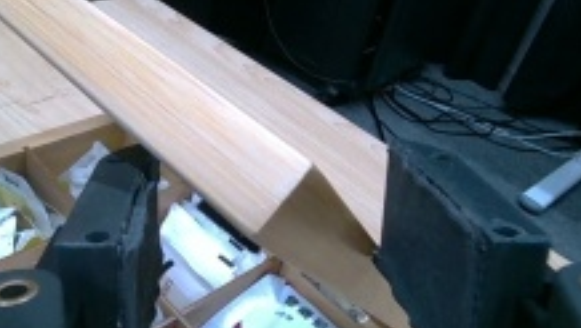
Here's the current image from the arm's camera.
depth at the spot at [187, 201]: 32.3 cm
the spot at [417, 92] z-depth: 221.8 cm
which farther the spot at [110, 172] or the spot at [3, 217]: the spot at [3, 217]
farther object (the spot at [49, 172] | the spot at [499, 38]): the spot at [499, 38]
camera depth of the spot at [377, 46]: 179.8 cm
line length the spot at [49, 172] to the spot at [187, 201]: 7.7 cm
